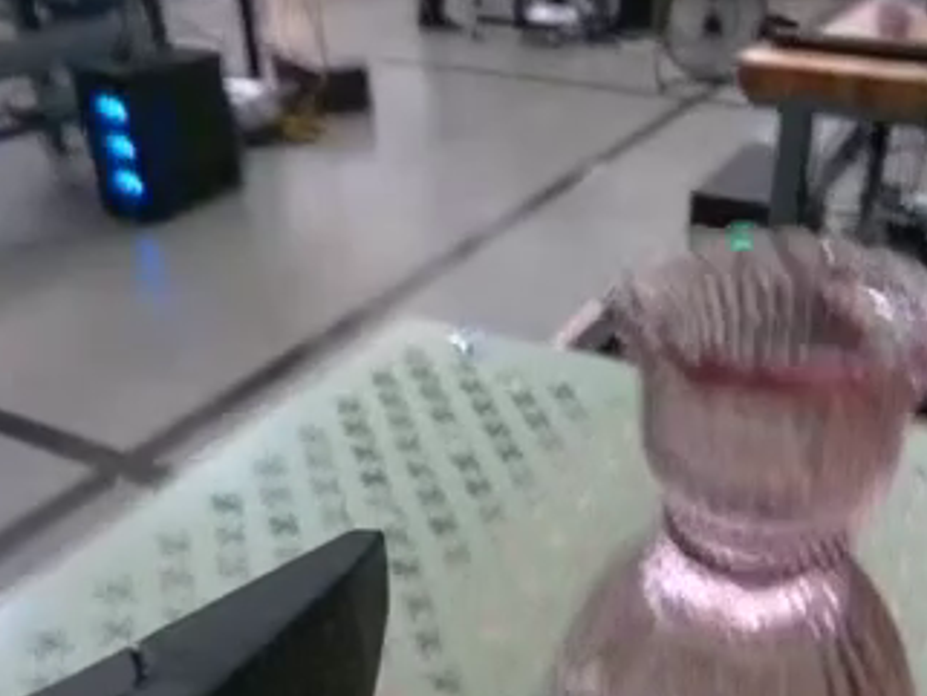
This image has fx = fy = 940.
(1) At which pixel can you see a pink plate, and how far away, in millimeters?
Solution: No pink plate in view, so I can't say.
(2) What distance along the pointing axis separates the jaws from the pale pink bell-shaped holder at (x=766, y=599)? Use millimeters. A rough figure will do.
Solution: 7 mm
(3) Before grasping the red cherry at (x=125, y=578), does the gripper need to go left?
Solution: The camera can't see the red cherry from here.
